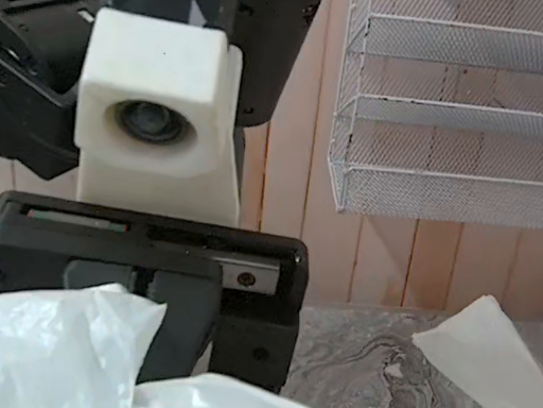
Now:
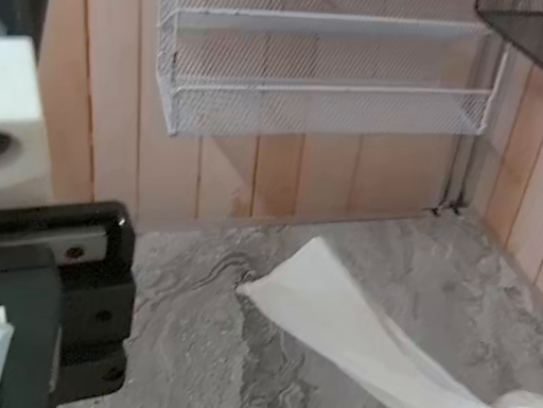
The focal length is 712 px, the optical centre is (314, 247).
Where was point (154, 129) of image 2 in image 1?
[320, 211]
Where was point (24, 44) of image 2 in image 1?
moved
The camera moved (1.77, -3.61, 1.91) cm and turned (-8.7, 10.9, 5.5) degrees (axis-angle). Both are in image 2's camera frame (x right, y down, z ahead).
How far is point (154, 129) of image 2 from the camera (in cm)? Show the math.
In image 1: (320, 211)
Lens distortion: small, but non-square pixels can throw off triangulation
Estimated depth ≈ 77.9 cm
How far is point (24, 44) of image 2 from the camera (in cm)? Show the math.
In image 1: it moved, so can't triangulate
Estimated depth ≈ 16.0 cm
